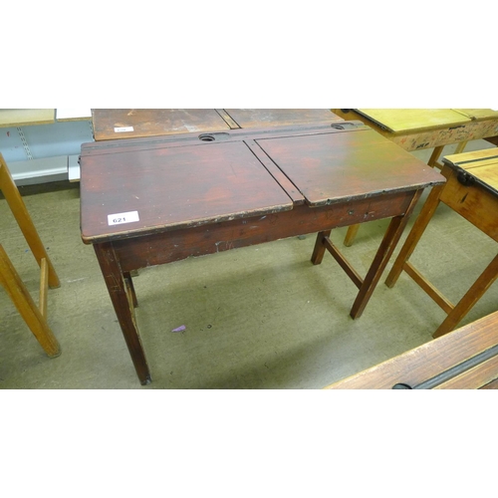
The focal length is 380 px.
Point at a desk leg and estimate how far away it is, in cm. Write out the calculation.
Pixel: (123, 307)
Opposite edges: (103, 243), (146, 383)
Apparent span = √((146 - 103)² + (383 - 243)²) = 146 px
Physical span ≈ 41.8 cm
Distance from the camera = focal length · physical span / apparent span = 380 · 41.8 / 146 = 108.8 cm
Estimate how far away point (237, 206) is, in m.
1.025
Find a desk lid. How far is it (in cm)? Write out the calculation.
Pixel: (174, 189)
Opposite edges: (81, 197), (274, 181)
Apparent span = √((274 - 81)² + (197 - 181)²) = 194 px
Physical span ≈ 53.9 cm
Distance from the camera = focal length · physical span / apparent span = 380 · 53.9 / 194 = 105.6 cm
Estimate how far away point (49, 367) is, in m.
1.470
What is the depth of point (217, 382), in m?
1.473
